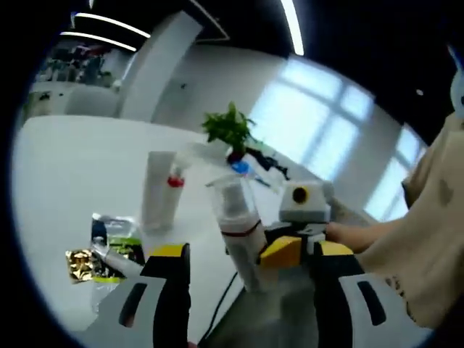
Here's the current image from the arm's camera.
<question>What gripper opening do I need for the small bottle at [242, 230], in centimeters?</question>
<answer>3.2 centimeters</answer>
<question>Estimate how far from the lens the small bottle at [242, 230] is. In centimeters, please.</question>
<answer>10.8 centimeters</answer>
